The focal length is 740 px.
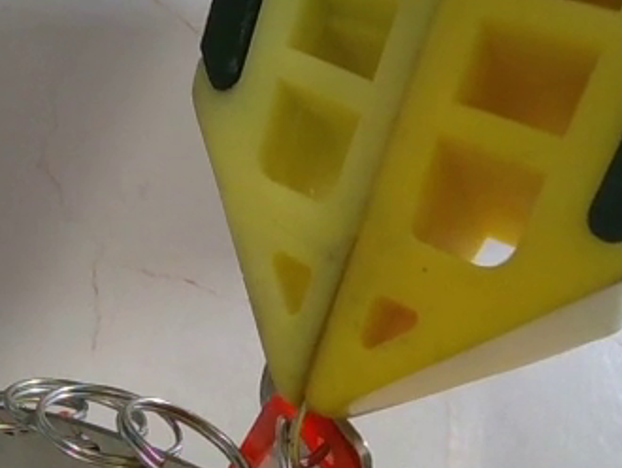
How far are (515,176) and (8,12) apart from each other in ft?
1.03

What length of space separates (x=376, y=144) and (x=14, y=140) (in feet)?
0.83

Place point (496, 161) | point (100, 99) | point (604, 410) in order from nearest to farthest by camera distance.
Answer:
point (496, 161) → point (604, 410) → point (100, 99)

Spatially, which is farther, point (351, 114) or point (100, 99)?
point (100, 99)

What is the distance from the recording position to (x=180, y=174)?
0.991ft

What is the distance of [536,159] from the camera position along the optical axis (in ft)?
0.21

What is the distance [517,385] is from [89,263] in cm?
16.9

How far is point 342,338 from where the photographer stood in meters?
0.08

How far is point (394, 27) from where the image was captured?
70mm

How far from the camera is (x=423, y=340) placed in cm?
7.1

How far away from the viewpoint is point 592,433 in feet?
0.93

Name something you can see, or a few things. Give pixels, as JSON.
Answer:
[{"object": "thin silvery small ring", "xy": [291, 461]}, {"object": "keyring", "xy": [32, 461]}]

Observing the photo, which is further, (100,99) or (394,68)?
(100,99)

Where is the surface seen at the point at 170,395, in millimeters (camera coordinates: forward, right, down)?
(248, -48, 55)

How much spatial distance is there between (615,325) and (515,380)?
0.738 feet

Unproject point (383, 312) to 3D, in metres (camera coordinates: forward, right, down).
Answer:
(0.075, 0.007, 0.008)

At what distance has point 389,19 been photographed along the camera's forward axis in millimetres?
73

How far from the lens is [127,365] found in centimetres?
25.0
